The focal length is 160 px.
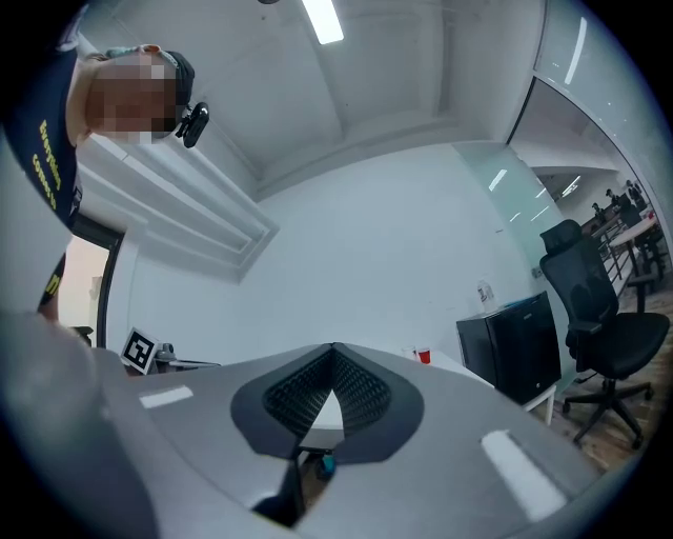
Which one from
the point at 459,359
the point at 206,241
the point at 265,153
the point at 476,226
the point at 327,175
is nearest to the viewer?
the point at 459,359

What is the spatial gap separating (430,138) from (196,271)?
9.568 feet

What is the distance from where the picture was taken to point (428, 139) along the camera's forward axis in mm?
1529

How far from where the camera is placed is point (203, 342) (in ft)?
2.869

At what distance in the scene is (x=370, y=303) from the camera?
1065 mm

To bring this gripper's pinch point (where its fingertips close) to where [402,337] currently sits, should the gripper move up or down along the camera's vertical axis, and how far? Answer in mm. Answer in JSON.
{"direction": "down", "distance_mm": 416}

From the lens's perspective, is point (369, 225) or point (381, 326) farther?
point (369, 225)

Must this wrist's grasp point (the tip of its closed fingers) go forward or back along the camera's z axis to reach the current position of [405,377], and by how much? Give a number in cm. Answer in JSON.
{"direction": "back", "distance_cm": 4.4}

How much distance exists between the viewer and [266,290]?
4.334 ft

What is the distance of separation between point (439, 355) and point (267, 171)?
2828 mm

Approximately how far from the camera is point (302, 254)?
132.4 cm

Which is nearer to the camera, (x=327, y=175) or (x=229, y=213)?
(x=229, y=213)

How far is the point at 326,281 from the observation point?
1196 mm

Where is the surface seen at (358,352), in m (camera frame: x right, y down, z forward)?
(0.014, 0.055, 0.094)

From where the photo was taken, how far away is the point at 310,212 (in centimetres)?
143.4

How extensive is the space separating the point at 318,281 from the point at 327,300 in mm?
167

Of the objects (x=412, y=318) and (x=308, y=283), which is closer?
(x=412, y=318)

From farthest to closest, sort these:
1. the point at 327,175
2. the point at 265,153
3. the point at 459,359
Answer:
the point at 265,153 > the point at 327,175 > the point at 459,359

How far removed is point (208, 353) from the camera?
0.875m

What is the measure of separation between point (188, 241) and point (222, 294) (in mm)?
538

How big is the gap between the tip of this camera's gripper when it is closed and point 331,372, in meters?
0.023

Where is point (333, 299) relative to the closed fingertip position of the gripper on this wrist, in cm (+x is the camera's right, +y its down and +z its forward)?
(-1.2, 19.3, 103.5)

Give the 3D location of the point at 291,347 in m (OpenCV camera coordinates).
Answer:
(-0.342, 0.629, 1.115)

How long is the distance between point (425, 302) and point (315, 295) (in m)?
0.782

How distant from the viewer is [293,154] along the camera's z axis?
2004 mm

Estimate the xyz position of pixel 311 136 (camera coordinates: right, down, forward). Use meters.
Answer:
(-0.348, -1.828, 1.866)

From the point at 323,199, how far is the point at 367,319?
1.125 m
